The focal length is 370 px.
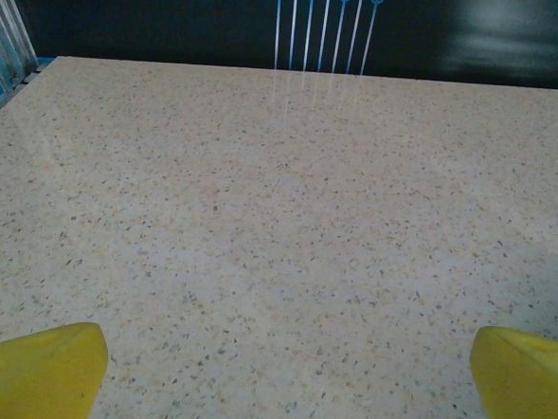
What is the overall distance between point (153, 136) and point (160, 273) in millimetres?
156

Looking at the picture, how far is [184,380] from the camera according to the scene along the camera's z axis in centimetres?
18.7

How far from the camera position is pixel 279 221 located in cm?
27.1

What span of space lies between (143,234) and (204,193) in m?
0.056

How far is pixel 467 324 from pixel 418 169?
0.497 ft

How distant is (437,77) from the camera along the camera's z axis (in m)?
0.487

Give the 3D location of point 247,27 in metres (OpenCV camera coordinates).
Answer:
(-0.038, -0.221, 0.449)

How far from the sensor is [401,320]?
0.715 ft

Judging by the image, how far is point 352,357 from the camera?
7.88 inches

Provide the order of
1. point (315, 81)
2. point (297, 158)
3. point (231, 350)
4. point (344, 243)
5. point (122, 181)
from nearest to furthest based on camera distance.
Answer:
1. point (231, 350)
2. point (344, 243)
3. point (122, 181)
4. point (297, 158)
5. point (315, 81)

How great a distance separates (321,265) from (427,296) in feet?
0.227

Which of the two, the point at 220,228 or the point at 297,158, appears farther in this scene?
the point at 297,158

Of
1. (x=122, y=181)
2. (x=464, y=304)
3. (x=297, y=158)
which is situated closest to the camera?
(x=464, y=304)

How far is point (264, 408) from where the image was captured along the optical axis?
17.9cm

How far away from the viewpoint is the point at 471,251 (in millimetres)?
260

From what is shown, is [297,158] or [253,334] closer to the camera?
[253,334]

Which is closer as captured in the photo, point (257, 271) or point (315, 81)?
point (257, 271)

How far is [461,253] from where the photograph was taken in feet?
0.846

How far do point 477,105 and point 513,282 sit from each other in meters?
0.259

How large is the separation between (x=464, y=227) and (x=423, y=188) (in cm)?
4.8

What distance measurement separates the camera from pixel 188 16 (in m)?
0.441

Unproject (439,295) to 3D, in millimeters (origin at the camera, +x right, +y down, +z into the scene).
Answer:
(102, 54, 232)

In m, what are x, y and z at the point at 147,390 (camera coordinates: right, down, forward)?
(-0.066, 0.090, 0.182)
